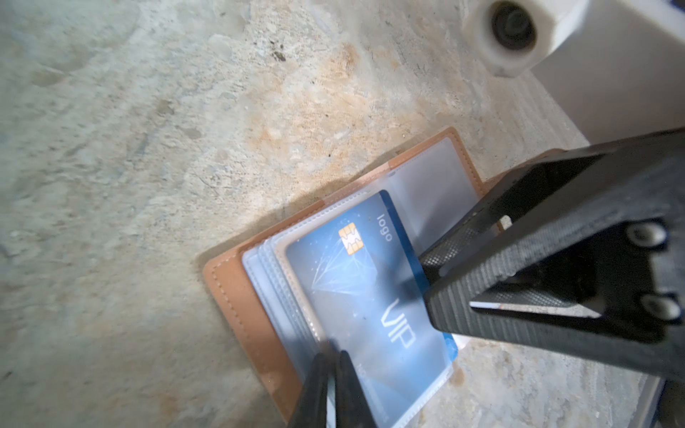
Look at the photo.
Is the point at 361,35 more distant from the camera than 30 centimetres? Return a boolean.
false
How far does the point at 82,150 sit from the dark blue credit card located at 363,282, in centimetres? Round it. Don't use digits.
eleven centimetres
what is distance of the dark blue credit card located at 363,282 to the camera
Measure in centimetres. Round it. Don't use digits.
ten centimetres
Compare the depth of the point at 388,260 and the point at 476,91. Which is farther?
the point at 476,91
